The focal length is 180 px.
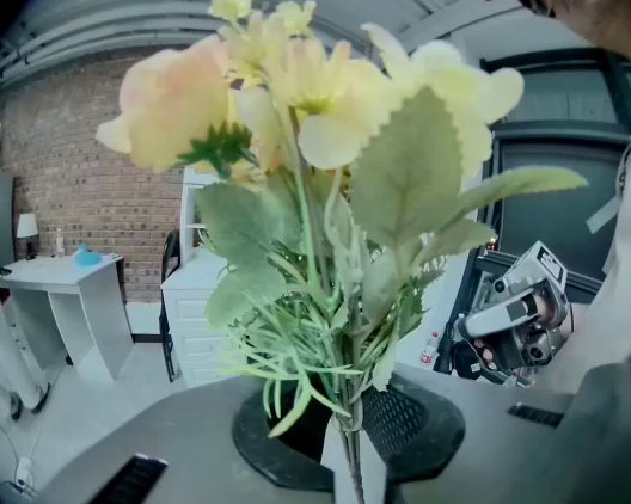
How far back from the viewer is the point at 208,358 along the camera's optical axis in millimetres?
842

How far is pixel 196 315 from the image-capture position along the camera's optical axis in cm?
79.0

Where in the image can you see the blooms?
(313, 123)

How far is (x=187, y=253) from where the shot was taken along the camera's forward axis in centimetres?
105.3

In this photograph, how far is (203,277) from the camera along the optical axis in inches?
35.09

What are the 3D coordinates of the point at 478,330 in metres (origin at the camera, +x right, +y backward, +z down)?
(0.168, -0.131, 0.079)

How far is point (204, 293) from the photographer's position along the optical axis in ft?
2.60

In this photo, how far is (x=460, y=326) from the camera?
0.478 ft

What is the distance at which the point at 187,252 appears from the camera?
3.455 feet

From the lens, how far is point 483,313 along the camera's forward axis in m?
0.13

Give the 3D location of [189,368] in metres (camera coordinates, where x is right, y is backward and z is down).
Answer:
(-0.731, -0.802, 0.628)
